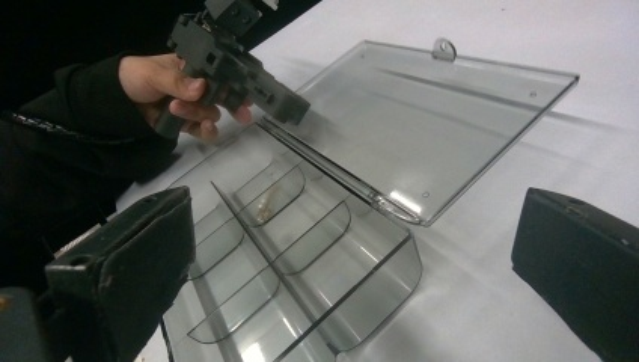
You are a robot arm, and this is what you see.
**Question:** farther from camera: the surface at x=51, y=166 or the surface at x=237, y=239?
**Answer:** surface at x=51, y=166

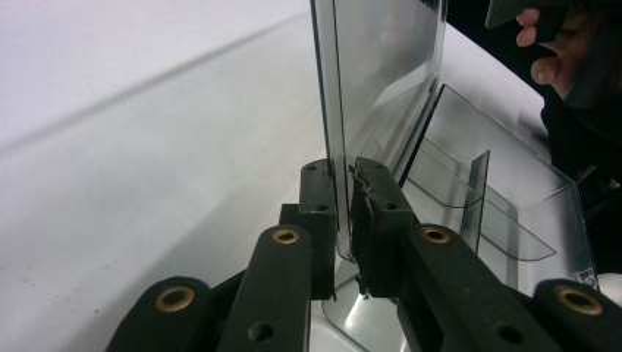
**Question:** farther from camera: the surface at x=505, y=179 or the surface at x=261, y=84?
**Answer:** surface at x=505, y=179

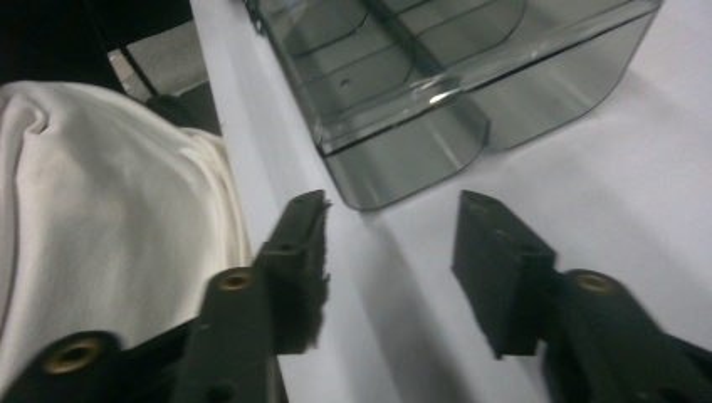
**Question:** farther from camera: the surface at x=180, y=197 or the surface at x=588, y=123?
**Answer:** surface at x=180, y=197

